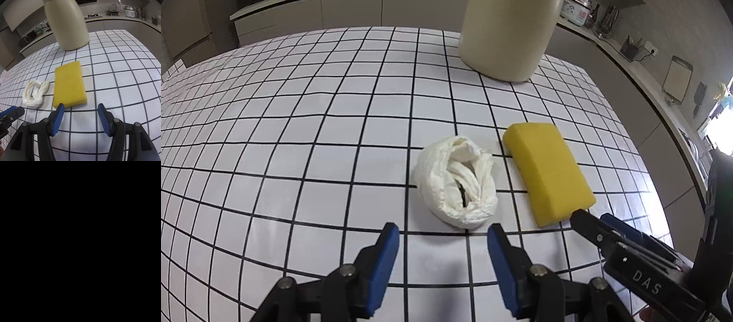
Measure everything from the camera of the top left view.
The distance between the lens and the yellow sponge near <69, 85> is 0.136 m.
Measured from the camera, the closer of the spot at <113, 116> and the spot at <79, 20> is the spot at <113, 116>.
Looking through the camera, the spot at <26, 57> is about 1.616 m away.
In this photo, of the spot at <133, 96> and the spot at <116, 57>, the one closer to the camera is the spot at <133, 96>.
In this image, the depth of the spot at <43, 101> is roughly 0.161 m.
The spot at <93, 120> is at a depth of 0.108 m.
